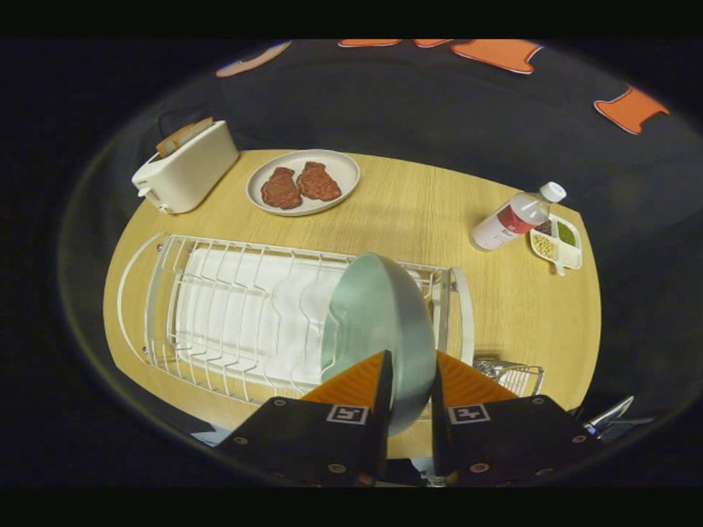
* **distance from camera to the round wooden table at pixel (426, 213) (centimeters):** 40.3
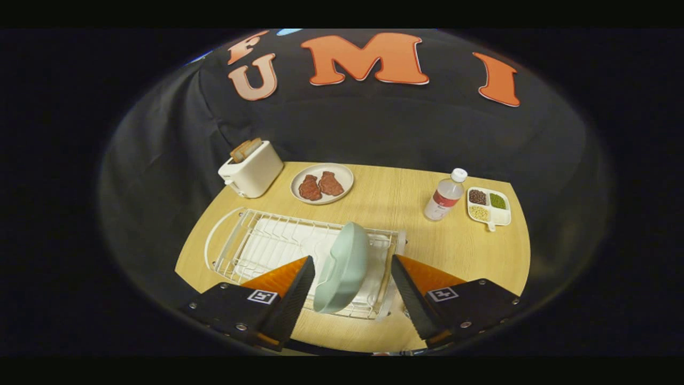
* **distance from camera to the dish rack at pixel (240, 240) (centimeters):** 44.1
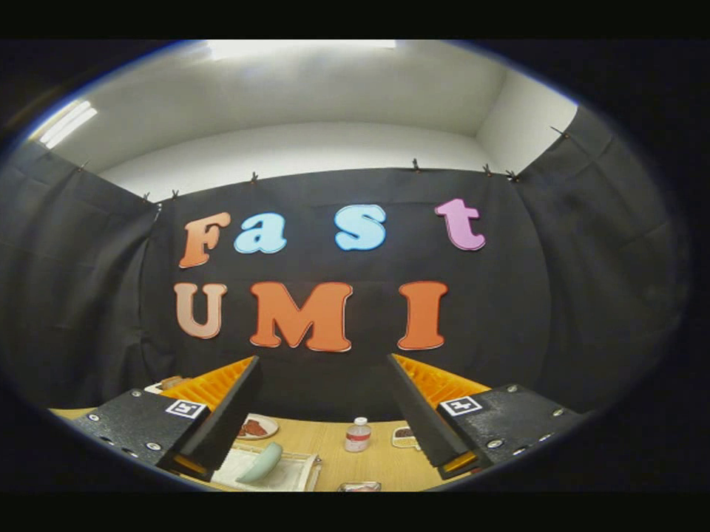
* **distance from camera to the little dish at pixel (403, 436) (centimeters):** 45.2
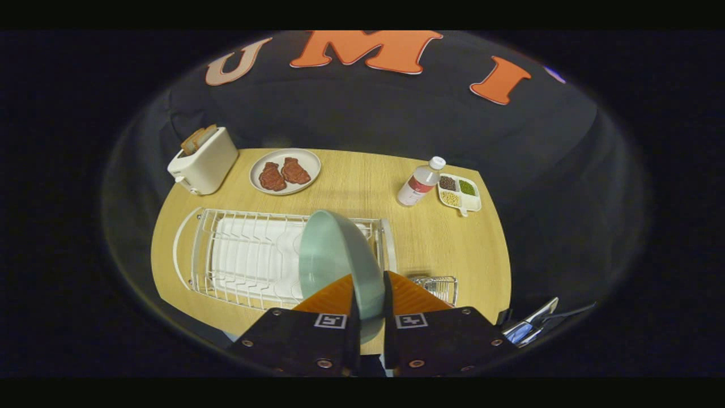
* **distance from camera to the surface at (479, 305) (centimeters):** 39.6
